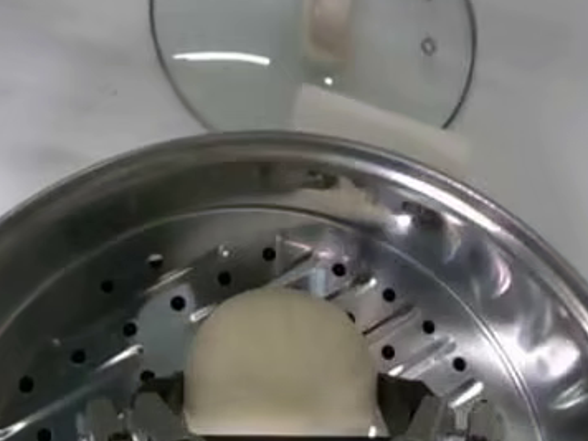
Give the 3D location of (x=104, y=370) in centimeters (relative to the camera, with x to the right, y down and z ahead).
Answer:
(-8.7, 6.9, 23.9)

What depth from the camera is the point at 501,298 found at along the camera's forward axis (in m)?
0.237

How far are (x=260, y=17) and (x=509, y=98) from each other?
227 millimetres

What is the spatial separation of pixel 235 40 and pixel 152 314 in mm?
283

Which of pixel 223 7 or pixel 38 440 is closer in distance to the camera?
pixel 38 440

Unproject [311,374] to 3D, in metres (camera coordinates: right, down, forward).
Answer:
(0.007, 0.064, 0.224)

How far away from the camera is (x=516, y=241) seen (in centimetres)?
21.9

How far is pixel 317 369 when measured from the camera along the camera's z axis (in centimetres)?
22.5

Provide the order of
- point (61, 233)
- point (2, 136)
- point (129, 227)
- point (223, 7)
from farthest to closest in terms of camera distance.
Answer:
1. point (223, 7)
2. point (2, 136)
3. point (129, 227)
4. point (61, 233)

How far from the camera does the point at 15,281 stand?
0.667 feet

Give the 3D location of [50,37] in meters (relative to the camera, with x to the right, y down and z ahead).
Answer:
(-0.194, -0.145, 0.425)

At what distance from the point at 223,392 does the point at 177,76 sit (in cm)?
29.2

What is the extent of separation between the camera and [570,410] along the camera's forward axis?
0.223 meters

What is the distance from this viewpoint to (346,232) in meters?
0.262

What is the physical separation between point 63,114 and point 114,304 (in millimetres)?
229

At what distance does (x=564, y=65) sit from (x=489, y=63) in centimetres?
7.3

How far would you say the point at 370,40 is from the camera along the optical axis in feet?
1.566

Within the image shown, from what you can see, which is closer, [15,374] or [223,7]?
[15,374]

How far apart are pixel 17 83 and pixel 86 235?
0.254 m

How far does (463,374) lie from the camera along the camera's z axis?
10.13 inches

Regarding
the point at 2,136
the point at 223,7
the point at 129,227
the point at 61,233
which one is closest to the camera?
the point at 61,233

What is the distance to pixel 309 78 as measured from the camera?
455 millimetres

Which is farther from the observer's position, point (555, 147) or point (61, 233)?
point (555, 147)
